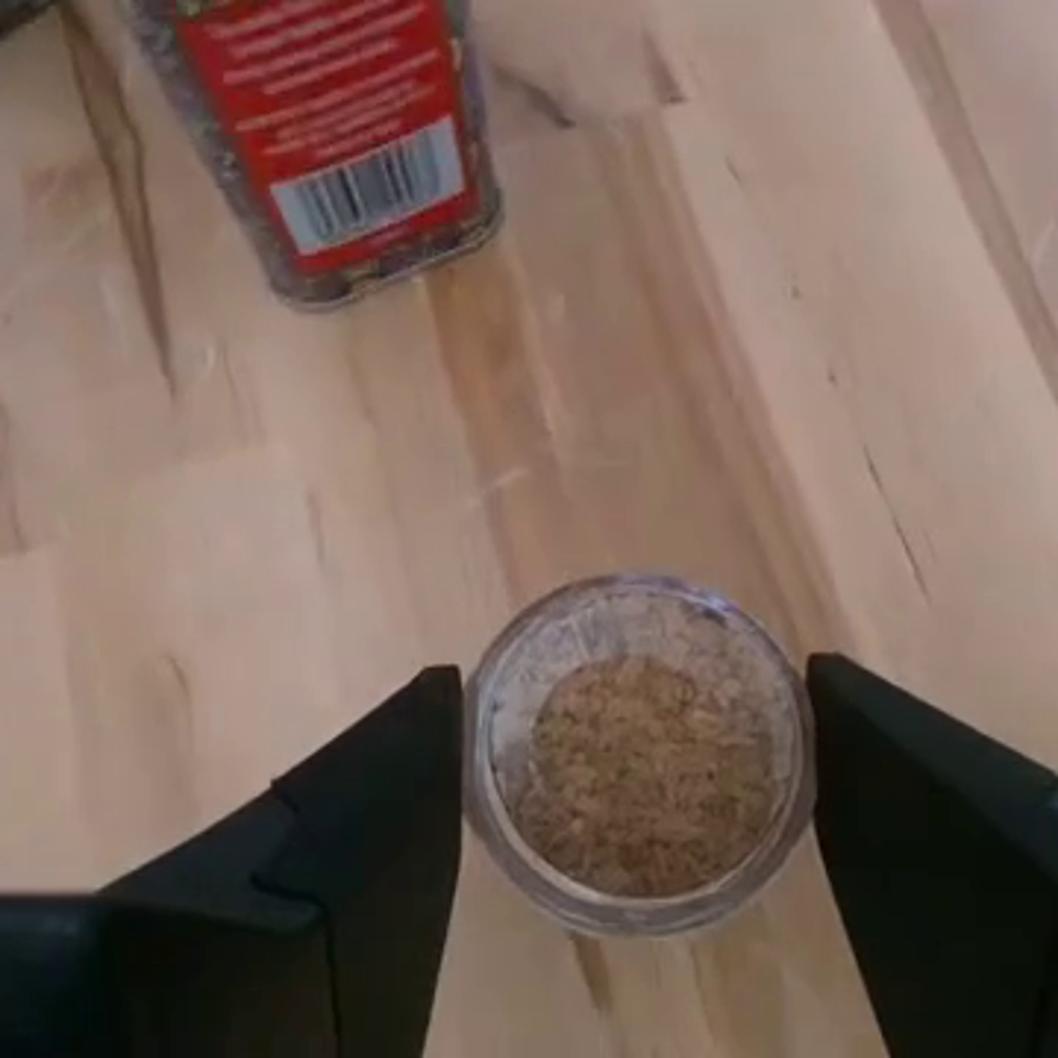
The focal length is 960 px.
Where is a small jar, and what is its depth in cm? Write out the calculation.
Pixel: (606, 618)
Opposite edges: (639, 577), (639, 933)
Apparent size = 933 − 577 = 356 px
True size ≈ 3.4 cm
Distance = focal length × true size ÷ apparent size = 960 × 3.4 ÷ 356 = 9.2 cm
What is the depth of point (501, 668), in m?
0.096
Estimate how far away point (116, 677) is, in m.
0.158
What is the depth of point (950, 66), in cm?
18.9
